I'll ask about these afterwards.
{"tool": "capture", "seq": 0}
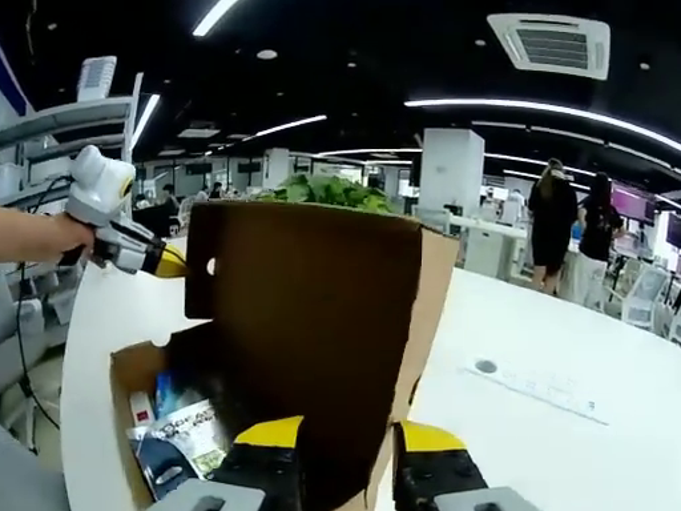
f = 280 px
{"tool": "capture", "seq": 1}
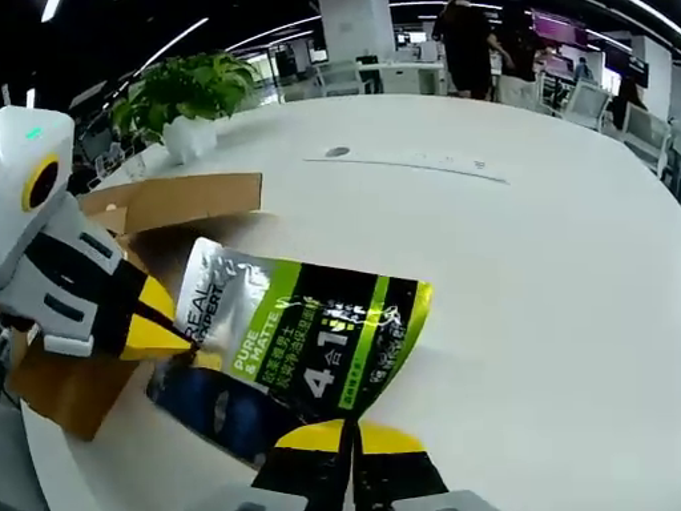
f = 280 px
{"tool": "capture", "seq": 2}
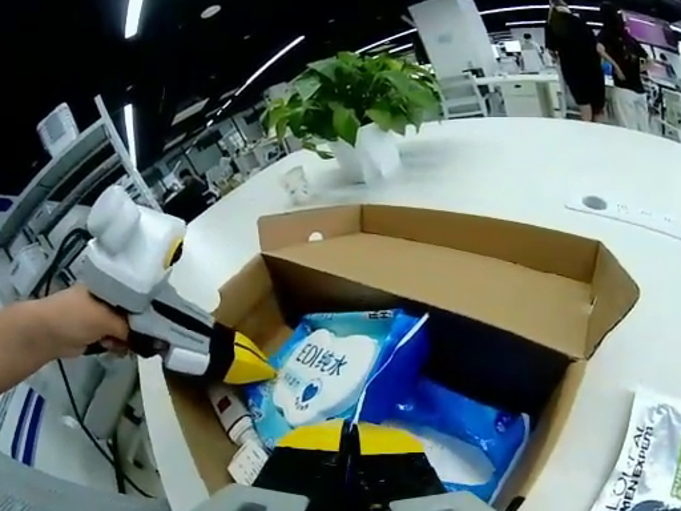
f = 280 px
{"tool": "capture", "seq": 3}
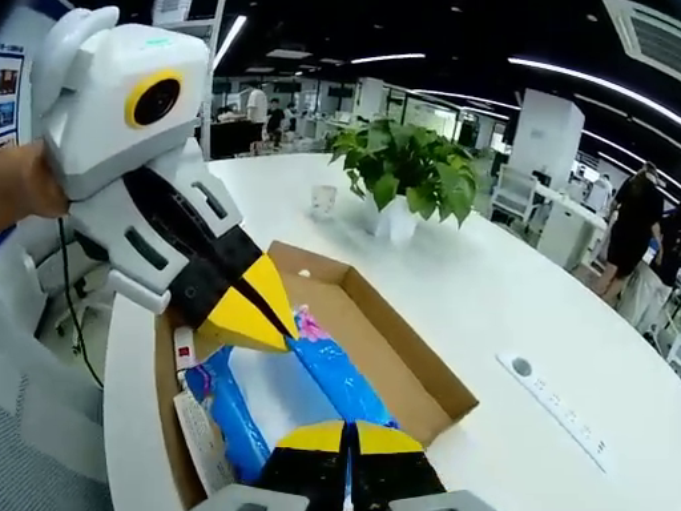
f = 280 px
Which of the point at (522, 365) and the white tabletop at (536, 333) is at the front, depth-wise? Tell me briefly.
Looks like the point at (522, 365).

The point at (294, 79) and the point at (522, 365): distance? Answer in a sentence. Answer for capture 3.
I'd say 7.07 meters.

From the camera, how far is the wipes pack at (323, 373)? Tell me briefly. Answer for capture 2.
About 0.16 meters.

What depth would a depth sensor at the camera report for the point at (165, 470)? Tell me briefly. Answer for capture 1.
Maybe 0.11 meters.

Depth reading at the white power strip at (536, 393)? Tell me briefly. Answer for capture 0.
Close to 0.32 meters.

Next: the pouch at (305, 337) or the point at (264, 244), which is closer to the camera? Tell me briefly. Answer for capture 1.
The pouch at (305, 337), by the look of it.

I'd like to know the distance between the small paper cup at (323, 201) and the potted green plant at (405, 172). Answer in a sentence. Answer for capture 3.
My estimate is 0.26 meters.

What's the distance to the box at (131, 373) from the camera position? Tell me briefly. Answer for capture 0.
Roughly 0.25 meters from the viewpoint.

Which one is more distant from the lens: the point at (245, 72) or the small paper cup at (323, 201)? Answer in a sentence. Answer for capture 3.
The point at (245, 72) is more distant.

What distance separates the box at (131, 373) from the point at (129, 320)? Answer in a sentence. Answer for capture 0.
I'd say 0.32 meters.

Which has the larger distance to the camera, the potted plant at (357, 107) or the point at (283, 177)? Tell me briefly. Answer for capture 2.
The point at (283, 177), I'd say.

